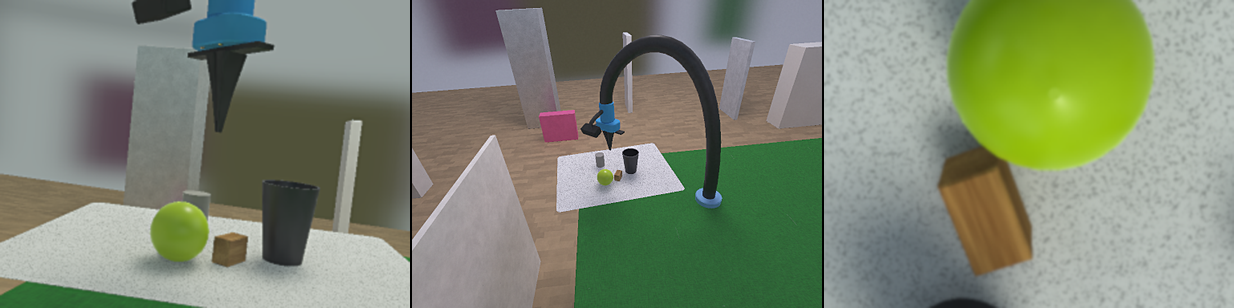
Input: How much is the distance from the block at pixel (986, 210) to the ball at pixel (1051, 66)?
A. 12.3 centimetres
B. 7.2 centimetres
Output: B.
Input: Which of point (998, 257) and the ball at pixel (1051, 66) is the camera farther from?
A. the ball at pixel (1051, 66)
B. point (998, 257)
Output: B.
Input: Tell me the depth offset from the block at pixel (986, 210) to point (1101, 299).
A. 3.4 centimetres
B. 2.4 centimetres
C. 4.8 centimetres
D. 6.8 centimetres
Output: C.
